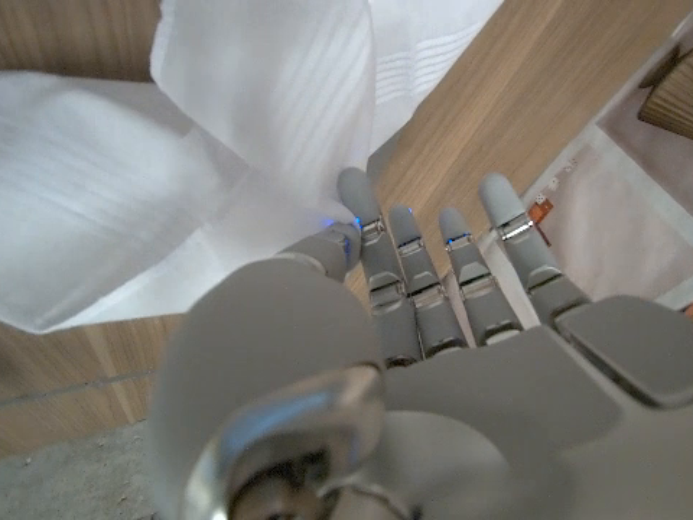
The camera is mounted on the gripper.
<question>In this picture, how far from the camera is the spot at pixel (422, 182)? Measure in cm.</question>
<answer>35.5 centimeters</answer>
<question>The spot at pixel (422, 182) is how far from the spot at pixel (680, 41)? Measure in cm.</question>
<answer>27.9 centimeters</answer>
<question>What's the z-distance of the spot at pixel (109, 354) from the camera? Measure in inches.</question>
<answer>16.8 inches</answer>
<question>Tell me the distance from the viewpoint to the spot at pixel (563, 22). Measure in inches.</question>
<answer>9.9 inches</answer>
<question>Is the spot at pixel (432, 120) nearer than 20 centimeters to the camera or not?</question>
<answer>No</answer>
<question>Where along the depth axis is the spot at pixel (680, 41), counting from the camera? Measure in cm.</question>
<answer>29.0 centimeters</answer>
